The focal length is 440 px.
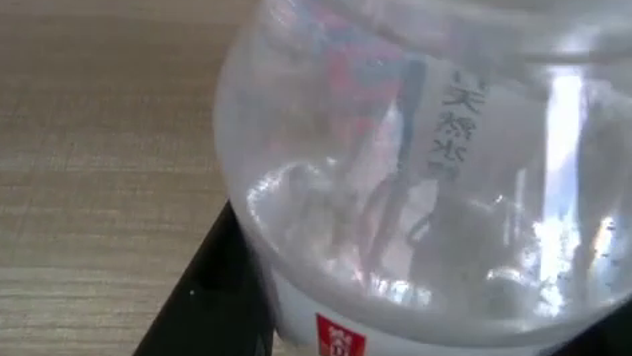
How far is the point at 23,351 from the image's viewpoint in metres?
0.191

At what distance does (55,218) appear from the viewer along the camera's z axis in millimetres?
226

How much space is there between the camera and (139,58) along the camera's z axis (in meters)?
0.287

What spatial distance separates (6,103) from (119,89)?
6.0cm

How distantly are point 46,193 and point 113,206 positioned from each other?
35 mm

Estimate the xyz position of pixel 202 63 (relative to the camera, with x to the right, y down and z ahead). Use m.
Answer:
(-0.072, -0.074, 0.287)

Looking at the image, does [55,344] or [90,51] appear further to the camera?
[90,51]

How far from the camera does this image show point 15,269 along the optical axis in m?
0.211

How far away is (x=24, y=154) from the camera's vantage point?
245 millimetres

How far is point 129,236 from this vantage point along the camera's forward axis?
22.2cm

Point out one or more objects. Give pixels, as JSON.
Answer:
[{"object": "bottle", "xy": [461, 166]}]

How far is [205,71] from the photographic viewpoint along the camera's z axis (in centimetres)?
28.4

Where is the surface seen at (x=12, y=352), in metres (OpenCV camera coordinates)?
(-0.126, 0.073, 0.191)

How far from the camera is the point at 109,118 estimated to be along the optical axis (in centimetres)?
26.1

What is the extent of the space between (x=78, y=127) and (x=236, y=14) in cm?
13.1

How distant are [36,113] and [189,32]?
0.342 feet

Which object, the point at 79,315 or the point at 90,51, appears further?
the point at 90,51
